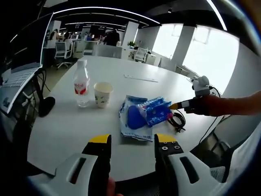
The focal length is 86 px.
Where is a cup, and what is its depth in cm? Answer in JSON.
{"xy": [102, 94], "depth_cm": 27.3}
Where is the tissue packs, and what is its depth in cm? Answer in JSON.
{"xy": [142, 114], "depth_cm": 32.0}
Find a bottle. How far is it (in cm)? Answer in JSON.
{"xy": [82, 87], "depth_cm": 23.9}
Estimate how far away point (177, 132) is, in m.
0.31
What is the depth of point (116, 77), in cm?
57.5
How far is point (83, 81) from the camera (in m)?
0.23
